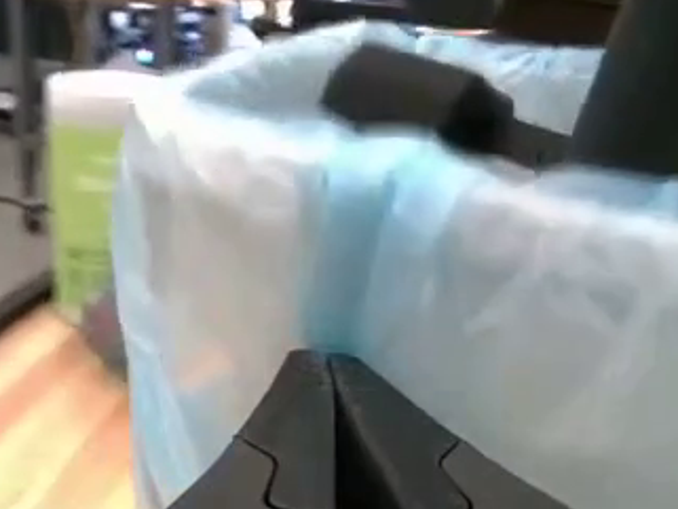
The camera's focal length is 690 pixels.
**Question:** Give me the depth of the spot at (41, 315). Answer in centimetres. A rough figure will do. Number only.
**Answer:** 62

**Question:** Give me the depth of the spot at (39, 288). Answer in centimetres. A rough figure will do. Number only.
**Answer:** 64

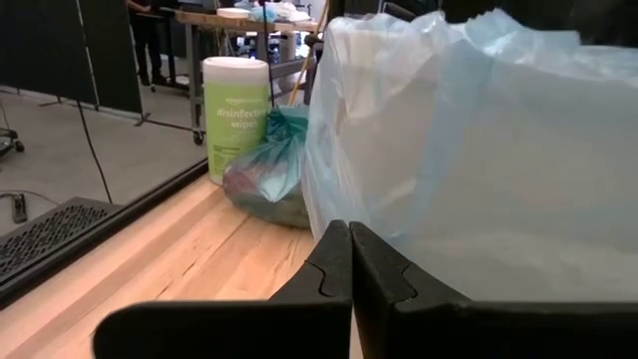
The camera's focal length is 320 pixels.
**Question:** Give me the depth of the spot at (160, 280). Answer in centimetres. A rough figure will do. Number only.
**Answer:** 38

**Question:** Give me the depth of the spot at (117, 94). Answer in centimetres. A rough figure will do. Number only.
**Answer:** 306

